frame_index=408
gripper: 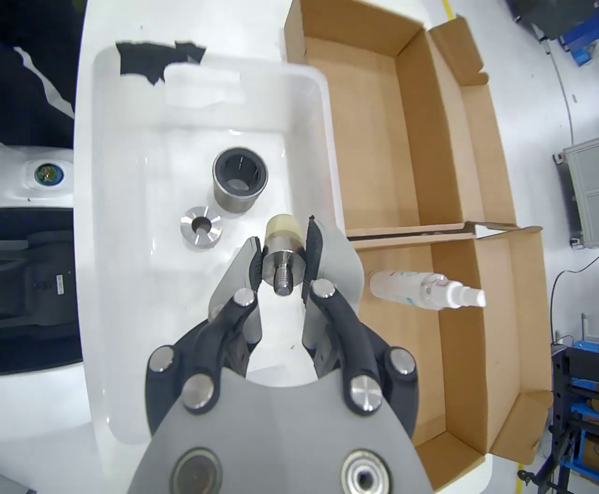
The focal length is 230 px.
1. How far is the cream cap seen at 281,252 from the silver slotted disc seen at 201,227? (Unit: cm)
13.6 cm
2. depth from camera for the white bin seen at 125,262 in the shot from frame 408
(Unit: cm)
22.4 cm
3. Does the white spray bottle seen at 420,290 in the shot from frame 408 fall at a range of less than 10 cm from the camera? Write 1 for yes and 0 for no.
0
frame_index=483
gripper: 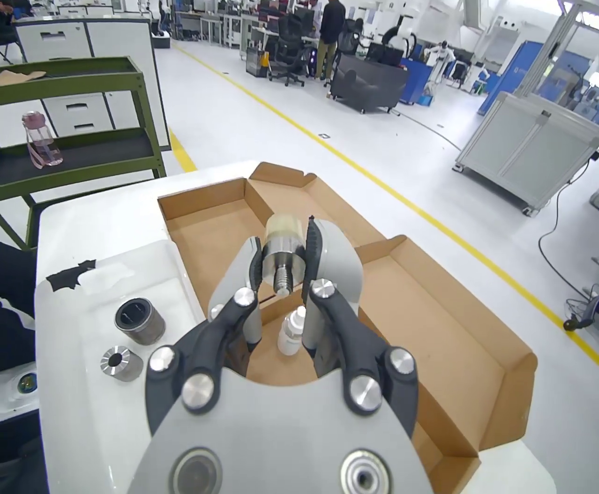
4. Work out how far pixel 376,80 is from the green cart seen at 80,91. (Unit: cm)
290.5 cm
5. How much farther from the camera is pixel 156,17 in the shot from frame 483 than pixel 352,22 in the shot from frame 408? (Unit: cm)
336.9 cm
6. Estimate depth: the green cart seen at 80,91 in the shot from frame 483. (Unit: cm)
65.4 cm
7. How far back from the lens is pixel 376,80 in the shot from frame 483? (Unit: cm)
258.7 cm
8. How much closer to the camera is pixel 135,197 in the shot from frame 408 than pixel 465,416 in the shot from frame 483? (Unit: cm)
4.3 cm
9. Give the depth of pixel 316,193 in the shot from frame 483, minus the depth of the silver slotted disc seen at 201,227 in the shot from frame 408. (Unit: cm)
44.3 cm
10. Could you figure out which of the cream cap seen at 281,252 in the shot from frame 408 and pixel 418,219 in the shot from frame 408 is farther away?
Pixel 418,219 in the shot from frame 408
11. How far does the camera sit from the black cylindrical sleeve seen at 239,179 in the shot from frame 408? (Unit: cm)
25.4 cm
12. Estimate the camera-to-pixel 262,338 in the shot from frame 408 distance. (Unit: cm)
26.7 cm
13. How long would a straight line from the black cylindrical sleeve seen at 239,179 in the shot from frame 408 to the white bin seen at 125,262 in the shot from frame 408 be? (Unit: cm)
14.6 cm
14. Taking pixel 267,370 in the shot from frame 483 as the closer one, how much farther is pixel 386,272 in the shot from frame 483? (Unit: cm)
11.7 cm
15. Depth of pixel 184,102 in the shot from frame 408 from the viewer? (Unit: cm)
22.4 cm
